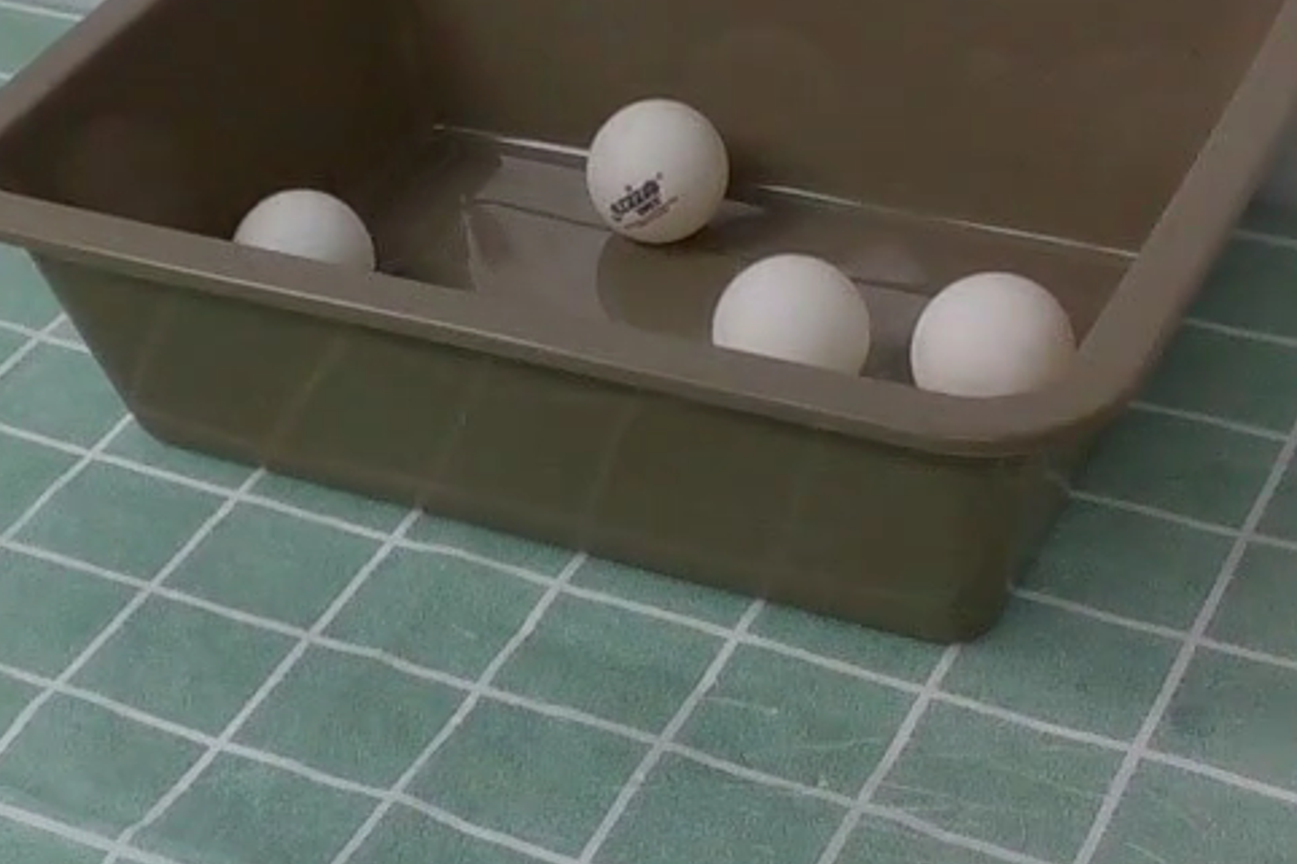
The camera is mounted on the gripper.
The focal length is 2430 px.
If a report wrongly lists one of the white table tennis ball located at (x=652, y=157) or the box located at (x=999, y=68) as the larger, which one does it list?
the white table tennis ball

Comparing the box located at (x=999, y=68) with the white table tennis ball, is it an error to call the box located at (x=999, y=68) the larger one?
no

